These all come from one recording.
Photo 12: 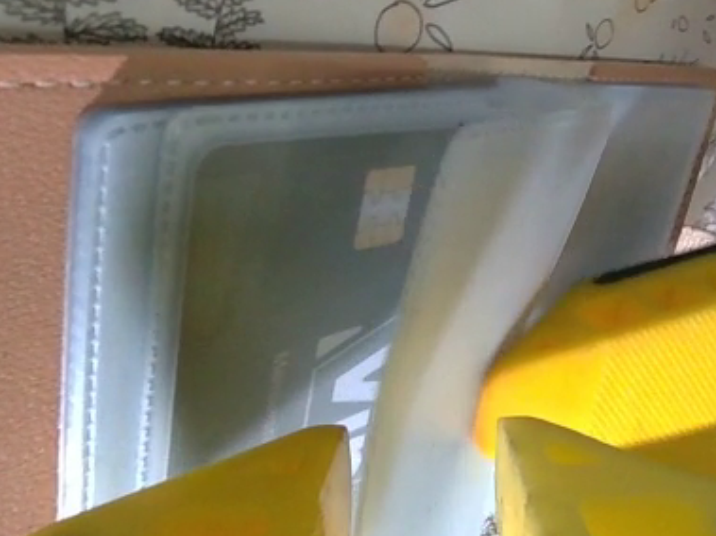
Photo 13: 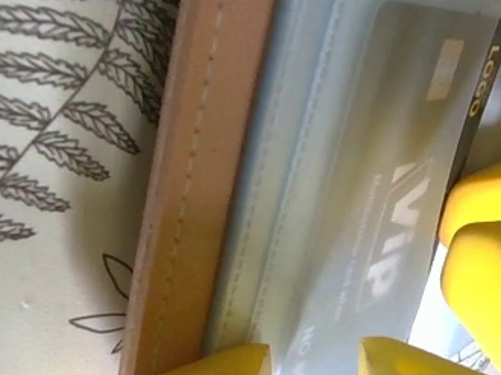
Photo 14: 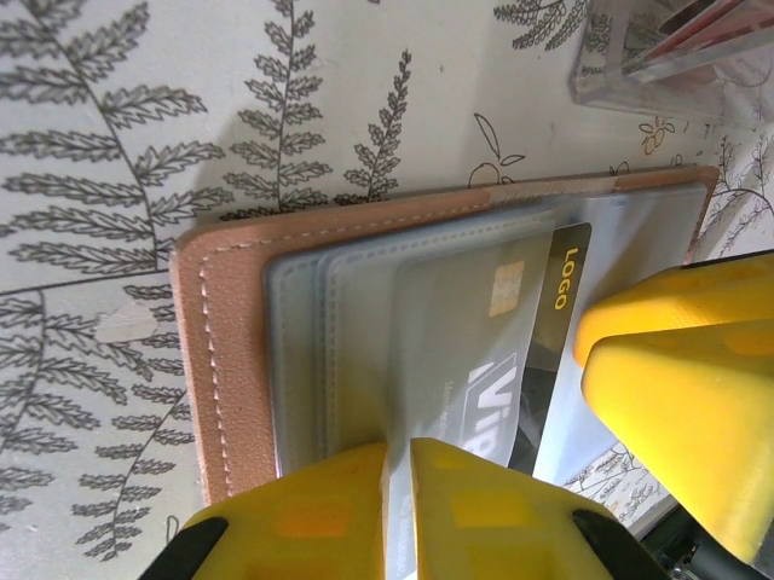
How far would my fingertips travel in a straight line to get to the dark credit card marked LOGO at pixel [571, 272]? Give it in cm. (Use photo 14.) Approx. 6.2 centimetres.
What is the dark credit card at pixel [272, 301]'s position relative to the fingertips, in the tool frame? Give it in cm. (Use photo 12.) Left by 1.9 centimetres, then up by 1.9 centimetres, then forward by 0.7 centimetres.
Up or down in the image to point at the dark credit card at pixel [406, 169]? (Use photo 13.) Up.
